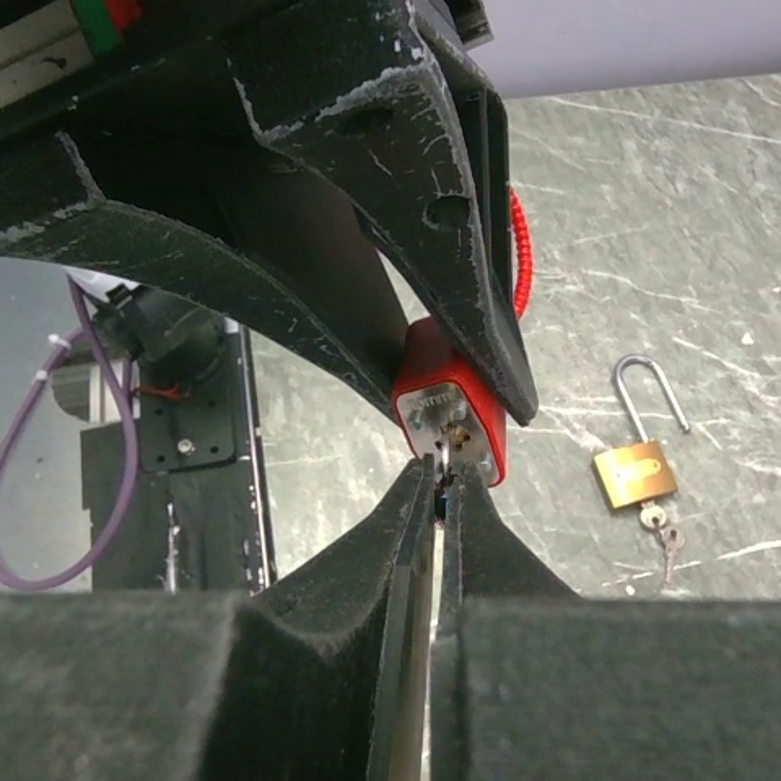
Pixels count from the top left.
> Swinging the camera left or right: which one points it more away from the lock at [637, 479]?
left
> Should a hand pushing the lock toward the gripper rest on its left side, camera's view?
no
